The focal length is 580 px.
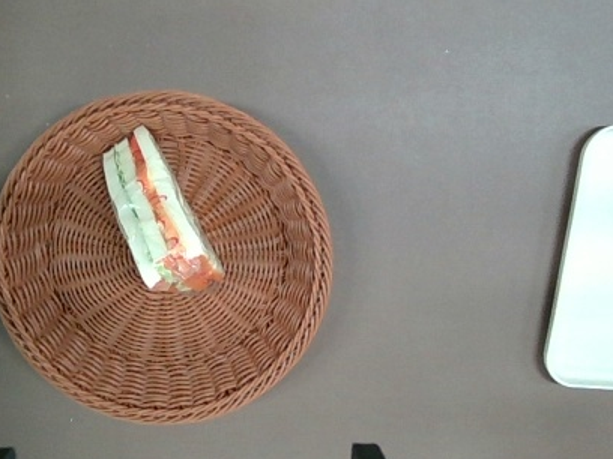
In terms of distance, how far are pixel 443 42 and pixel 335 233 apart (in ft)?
0.665

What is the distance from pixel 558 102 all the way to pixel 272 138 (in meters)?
0.284

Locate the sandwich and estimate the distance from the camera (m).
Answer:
(160, 215), 0.435 m

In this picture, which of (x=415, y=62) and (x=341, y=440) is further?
(x=341, y=440)

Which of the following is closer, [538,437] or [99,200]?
[99,200]

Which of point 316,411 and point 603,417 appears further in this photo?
point 603,417

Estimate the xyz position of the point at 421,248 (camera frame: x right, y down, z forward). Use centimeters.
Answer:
(11.0, 1.8, 57.4)

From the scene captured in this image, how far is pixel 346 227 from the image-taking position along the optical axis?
22.09 inches

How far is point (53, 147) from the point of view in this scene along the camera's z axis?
0.458 m

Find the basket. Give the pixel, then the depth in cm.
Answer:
(65, 348), 51.3 cm

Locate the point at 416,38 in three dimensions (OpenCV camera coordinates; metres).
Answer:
(0.101, -0.176, 0.540)

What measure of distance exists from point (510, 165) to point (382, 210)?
0.428ft

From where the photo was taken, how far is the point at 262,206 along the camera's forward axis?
0.533 metres

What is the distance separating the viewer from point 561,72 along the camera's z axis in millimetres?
562

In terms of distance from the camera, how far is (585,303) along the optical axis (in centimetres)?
60.1

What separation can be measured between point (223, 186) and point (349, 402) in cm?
25.3

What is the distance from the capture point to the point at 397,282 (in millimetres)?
577

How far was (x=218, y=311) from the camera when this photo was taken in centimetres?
54.5

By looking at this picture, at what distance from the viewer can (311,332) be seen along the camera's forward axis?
1.696 feet
